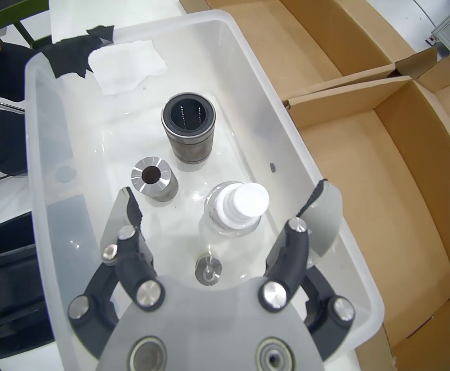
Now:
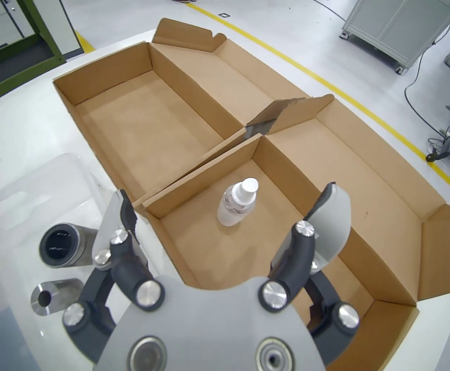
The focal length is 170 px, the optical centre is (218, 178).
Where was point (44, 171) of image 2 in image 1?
[185, 26]
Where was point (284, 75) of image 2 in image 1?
hidden
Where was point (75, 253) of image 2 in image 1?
[207, 129]
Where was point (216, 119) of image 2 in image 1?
[348, 52]
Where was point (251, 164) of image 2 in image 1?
[372, 115]
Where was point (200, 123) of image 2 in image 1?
[320, 54]
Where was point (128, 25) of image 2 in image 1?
out of view
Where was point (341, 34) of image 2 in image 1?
[428, 38]
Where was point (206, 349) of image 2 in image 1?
on the gripper
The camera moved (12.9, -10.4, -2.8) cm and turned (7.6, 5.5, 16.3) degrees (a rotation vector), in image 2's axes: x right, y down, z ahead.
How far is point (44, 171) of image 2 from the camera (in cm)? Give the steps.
In image 1: (185, 26)
Lens distortion: too large to triangulate
Estimated depth: about 20.0 cm
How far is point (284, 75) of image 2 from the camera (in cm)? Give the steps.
In image 1: hidden, so can't triangulate
Estimated depth: about 146.9 cm
